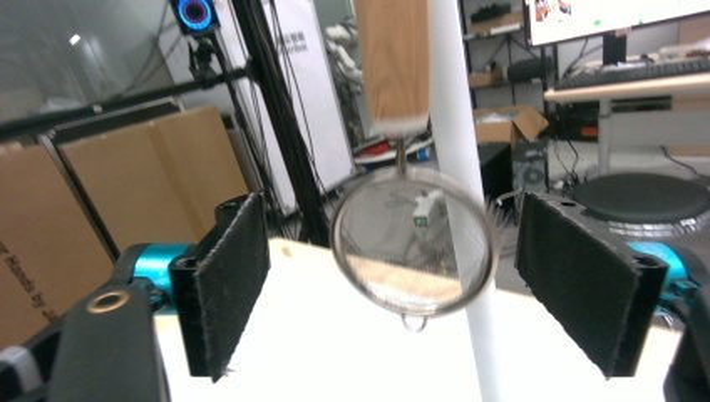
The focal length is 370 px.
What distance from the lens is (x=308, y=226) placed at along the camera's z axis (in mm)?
1630

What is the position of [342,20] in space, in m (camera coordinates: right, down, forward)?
(-0.098, -1.461, 2.949)

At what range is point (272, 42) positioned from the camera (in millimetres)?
1377

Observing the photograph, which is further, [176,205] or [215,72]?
[176,205]

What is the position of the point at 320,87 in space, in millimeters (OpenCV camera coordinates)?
(-238, -793, 2559)

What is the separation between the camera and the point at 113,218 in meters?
1.777

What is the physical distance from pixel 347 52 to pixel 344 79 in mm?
210

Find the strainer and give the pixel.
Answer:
[414, 243]

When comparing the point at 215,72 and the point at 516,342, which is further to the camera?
the point at 215,72

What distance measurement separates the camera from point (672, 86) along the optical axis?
3.503 ft

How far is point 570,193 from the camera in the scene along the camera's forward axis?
1.047 meters

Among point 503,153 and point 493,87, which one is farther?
point 493,87

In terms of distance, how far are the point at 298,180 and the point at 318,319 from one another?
108.6cm

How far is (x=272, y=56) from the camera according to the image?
1.384 meters

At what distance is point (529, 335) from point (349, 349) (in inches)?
8.08

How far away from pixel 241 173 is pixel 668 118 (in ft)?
7.029

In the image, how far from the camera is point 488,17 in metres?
2.703

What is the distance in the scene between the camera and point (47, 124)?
102.8 cm
